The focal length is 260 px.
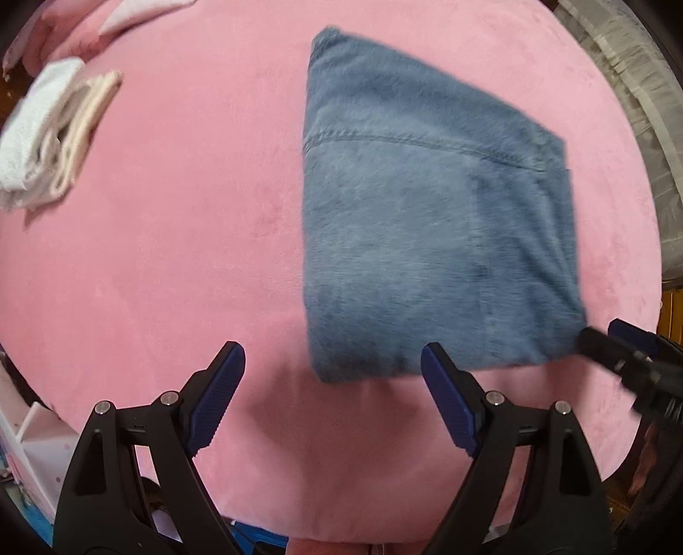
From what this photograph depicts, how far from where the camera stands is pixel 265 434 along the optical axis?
239 mm

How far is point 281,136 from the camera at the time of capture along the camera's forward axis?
0.924 feet

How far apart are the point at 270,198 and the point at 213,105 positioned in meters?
0.201

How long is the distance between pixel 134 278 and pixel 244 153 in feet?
0.686

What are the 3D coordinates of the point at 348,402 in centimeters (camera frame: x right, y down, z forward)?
(1.2, 12.6, 24.2)

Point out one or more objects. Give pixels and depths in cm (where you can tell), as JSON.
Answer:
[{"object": "pink bed", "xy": [179, 238], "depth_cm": 26.6}, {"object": "curtain", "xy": [640, 127]}]

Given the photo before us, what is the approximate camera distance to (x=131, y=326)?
25.1 cm

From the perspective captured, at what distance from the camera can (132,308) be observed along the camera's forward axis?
0.834 ft

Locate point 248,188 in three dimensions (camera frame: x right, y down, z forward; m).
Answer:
(-0.099, -0.100, 0.273)

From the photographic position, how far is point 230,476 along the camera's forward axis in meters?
0.228

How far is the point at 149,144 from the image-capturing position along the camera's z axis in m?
0.287

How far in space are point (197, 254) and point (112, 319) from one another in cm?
16.5

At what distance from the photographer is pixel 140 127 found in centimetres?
29.3

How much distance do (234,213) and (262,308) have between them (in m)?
0.109

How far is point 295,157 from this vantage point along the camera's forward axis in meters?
0.277
